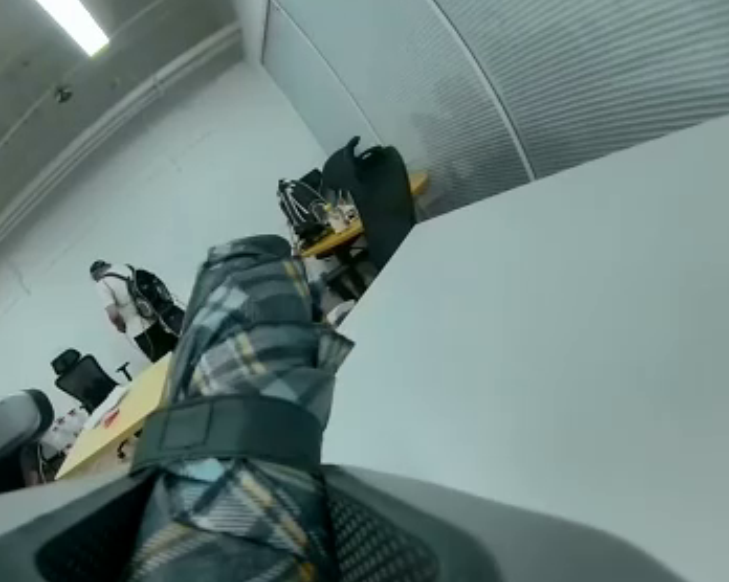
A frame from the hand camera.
Query: Please give distance of the point at 474,262 from the point at 348,396. Use m.
Result: Roughly 0.38 meters.
Query: Checking: how far is the point at 185,222 from my camera right now, in m?
Result: Roughly 2.93 meters.
Query: camera to the point at 474,262 distance pls
Use m.
Result: Roughly 0.68 meters.
Query: Pick the farther one: the point at 348,396 or the point at 55,354.
Result: The point at 55,354.
Query: Give the depth of the point at 451,382 relative to the camera. Use m.
Result: Roughly 0.44 meters.
Query: depth of the point at 495,128
Use m.
Result: Roughly 1.37 meters.
Query: Depth estimate for the point at 432,45, please. Use m.
Result: Roughly 1.28 meters.
